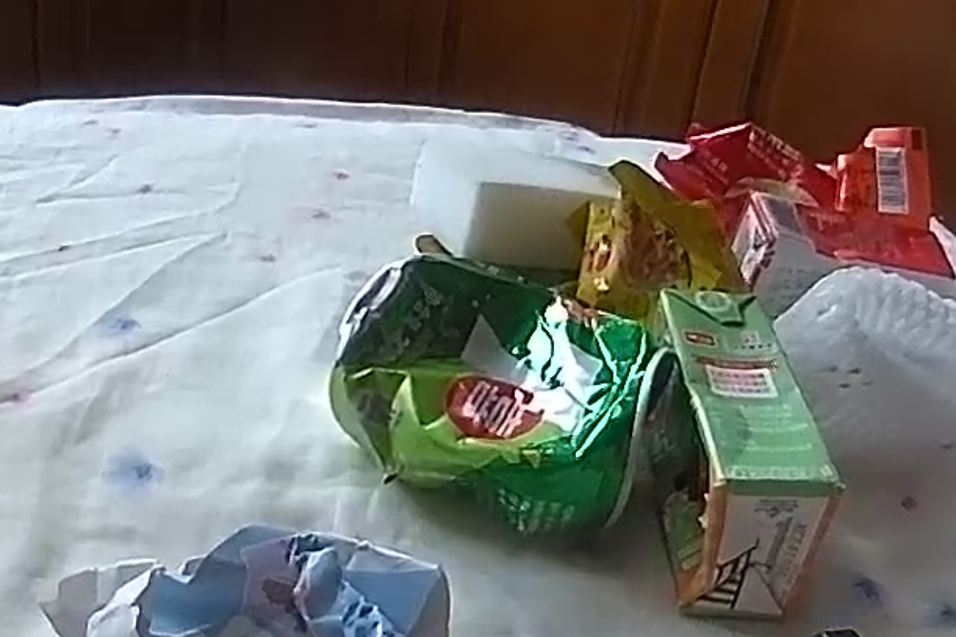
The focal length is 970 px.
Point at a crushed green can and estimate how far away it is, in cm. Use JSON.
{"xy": [473, 377], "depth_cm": 25.3}
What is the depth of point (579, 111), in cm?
111.7
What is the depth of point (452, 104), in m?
1.270
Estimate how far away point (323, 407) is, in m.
0.283
